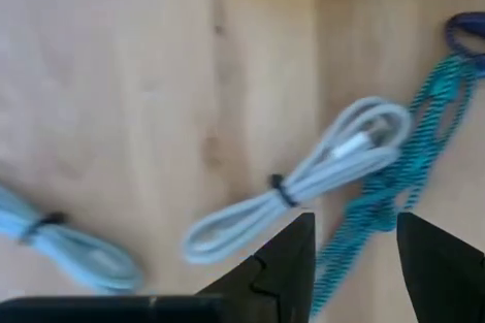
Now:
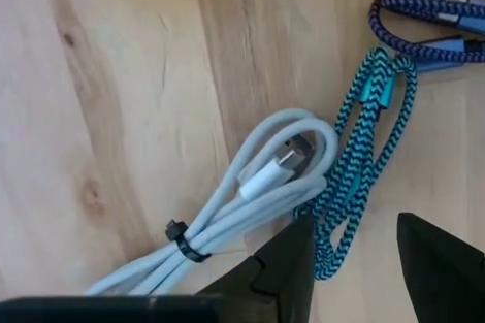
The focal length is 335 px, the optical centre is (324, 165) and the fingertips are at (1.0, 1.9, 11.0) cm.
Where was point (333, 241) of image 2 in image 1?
[398, 203]
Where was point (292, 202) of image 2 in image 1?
[371, 167]
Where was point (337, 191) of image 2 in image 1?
[404, 166]
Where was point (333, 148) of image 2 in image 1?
[407, 126]
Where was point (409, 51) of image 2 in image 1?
[474, 59]
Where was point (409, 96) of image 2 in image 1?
[468, 96]
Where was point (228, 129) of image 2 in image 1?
[324, 106]
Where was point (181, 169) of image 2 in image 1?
[282, 134]
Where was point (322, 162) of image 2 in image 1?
[397, 137]
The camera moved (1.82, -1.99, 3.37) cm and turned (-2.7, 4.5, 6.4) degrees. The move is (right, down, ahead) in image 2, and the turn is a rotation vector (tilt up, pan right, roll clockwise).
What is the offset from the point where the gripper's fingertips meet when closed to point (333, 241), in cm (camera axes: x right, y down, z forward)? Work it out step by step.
In image 1: (398, 203)
Lens distortion: small
With the camera's turn undone = (398, 203) rotated by (2.7, -4.5, -6.4) degrees = (373, 180)
Parallax in y = 180 - 241 = -61 px
Pixels from centre = 180 - 165 = 15 px
Depth = (focal length * move down - pixels from centre * move ahead) / parallax = (335 * (-1.99) - 15 * 3.37) / (-61) = (-666.65 - 50.55) / (-61) = -717.2 / (-61) = 11.8 cm
Right of the camera = (x - centre x) * depth / focal length = (333 - 324) * 11.8 / 335 = 0.3 cm
Down from the camera = (y - centre y) * depth / focal length = (241 - 165) * 11.8 / 335 = 2.7 cm
From the fingertips = (right, down, depth) - fingertips = (0.3, 2.7, 11.8) - (1.0, 1.9, 11.0) = (-0.7, 0.8, 0.8) cm
Between the fingers? maybe
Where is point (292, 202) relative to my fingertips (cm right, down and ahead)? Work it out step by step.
In image 1: (371, 167)
Lens distortion: small
With the camera's turn undone = (371, 167) rotated by (2.7, -4.5, -6.4) degrees = (344, 148)
Parallax in y = 148 - 202 = -54 px
Pixels from centre = 148 - 165 = -17 px
Depth = (focal length * move down - pixels from centre * move ahead) / parallax = (335 * (-1.99) - (-17) * 3.37) / (-54) = (-666.65 - (-57.29)) / (-54) = -609.36 / (-54) = 11.3 cm
Right of the camera = (x - centre x) * depth / focal length = (292 - 324) * 11.3 / 335 = -1.1 cm
Down from the camera = (y - centre y) * depth / focal length = (202 - 165) * 11.3 / 335 = 1.2 cm
From the fingertips = (right, down, depth) - fingertips = (-1.1, 1.2, 11.3) - (1.0, 1.9, 11.0) = (-2.1, -0.7, 0.3) cm
Between the fingers? maybe
